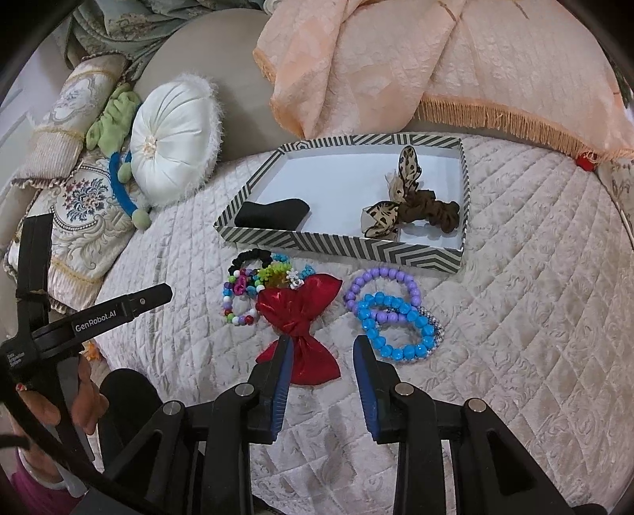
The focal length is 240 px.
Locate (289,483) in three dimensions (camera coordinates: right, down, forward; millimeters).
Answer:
(-24, 170, 152)

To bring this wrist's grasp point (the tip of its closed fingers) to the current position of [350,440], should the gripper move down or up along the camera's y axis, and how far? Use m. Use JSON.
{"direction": "down", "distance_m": 0.087}

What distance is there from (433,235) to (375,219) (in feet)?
0.24

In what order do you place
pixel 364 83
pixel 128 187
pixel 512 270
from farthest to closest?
pixel 128 187, pixel 364 83, pixel 512 270

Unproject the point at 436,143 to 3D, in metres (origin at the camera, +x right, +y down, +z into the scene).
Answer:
(0.180, -0.212, 0.300)

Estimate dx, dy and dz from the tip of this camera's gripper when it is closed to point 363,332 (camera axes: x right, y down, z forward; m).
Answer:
(0.038, 0.009, 0.082)

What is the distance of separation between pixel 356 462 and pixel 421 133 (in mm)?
512

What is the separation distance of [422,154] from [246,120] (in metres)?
0.46

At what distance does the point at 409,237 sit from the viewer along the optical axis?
25.3 cm

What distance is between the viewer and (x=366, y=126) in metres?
0.40

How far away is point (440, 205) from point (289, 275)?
0.593ft

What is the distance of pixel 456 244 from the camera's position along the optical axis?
22.5 cm

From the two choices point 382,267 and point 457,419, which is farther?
point 382,267

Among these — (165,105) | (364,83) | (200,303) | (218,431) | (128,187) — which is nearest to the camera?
(218,431)

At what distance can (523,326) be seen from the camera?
0.16 metres

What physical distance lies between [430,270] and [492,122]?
0.35 meters

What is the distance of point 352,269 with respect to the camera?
256mm

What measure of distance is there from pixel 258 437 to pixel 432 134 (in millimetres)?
506

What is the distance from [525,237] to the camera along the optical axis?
0.20m

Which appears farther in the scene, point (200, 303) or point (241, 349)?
point (200, 303)

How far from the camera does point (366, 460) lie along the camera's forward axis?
14.7 cm

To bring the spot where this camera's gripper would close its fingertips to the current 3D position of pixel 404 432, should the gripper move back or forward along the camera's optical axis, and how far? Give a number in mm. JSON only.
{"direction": "back", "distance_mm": 69}

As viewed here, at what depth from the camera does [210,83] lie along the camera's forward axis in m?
0.42

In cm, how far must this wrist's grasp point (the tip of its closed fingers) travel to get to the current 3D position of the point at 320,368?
7.2

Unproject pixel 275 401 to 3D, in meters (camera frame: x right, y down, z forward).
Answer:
(-0.015, 0.041, 0.075)

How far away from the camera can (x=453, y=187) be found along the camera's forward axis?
27.1cm

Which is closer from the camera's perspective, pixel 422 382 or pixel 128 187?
pixel 422 382
